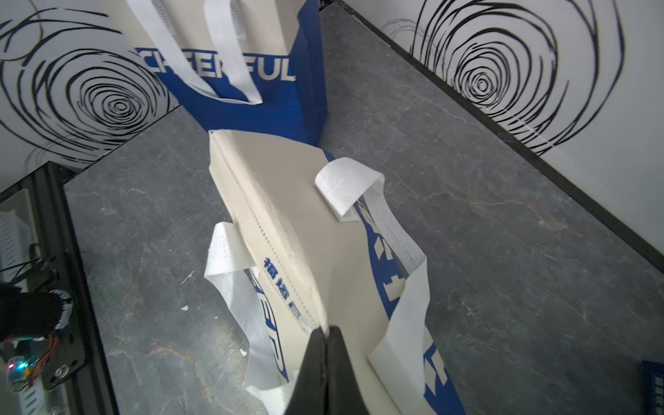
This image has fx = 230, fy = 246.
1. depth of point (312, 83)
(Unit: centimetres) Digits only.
32.2
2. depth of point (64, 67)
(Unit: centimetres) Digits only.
41.5
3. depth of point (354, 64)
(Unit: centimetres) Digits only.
47.8
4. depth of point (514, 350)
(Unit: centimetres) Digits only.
29.4
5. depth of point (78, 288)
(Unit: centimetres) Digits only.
39.8
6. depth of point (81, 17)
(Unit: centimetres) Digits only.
38.7
